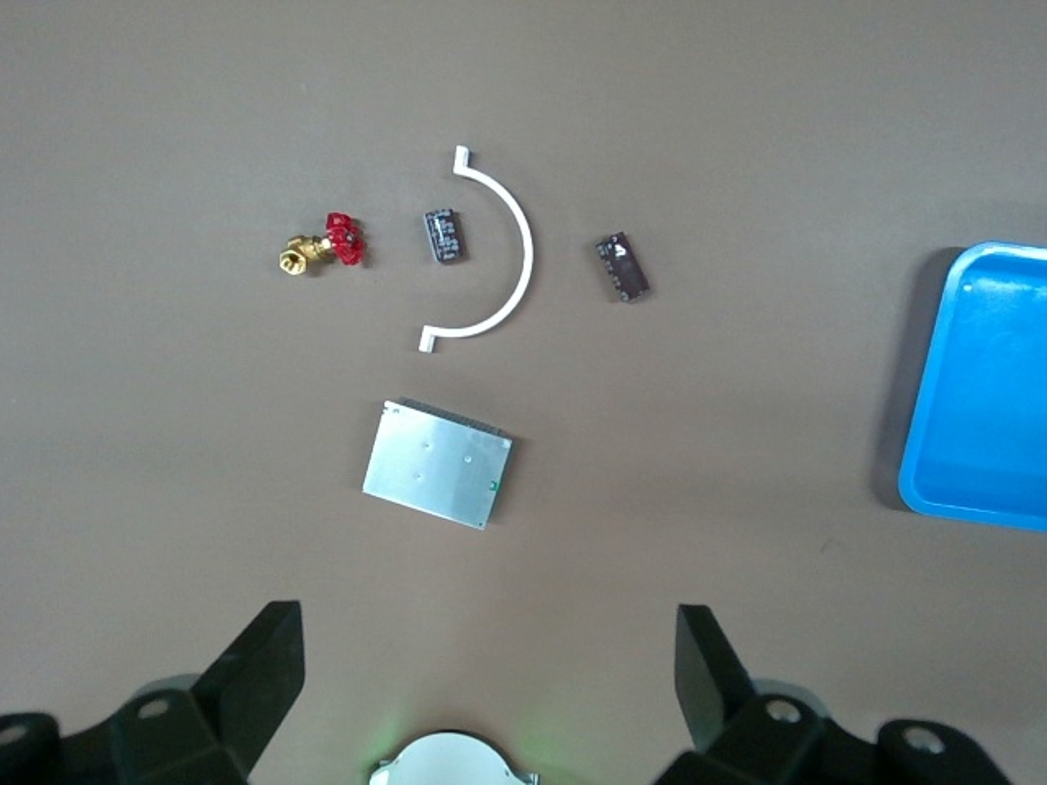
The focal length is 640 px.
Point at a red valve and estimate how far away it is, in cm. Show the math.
Position in the image: (344, 233)
Edges: (335, 213), (356, 263)
Size in pixels = √((356 - 335)² + (263 - 213)²) = 54 px
Physical size ≈ 4.9 cm
Depth = focal length · physical size / size in pixels = 640 · 4.9 / 54 = 58.1 cm
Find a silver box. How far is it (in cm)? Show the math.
Position in the image: (437, 462)
Edges: (376, 442), (499, 481)
Size in pixels = √((499 - 376)² + (481 - 442)²) = 129 px
Physical size ≈ 12.9 cm
Depth = focal length · physical size / size in pixels = 640 · 12.9 / 129 = 64.0 cm
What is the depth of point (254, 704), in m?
0.125
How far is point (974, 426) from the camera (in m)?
0.627
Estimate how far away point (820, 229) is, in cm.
60.7
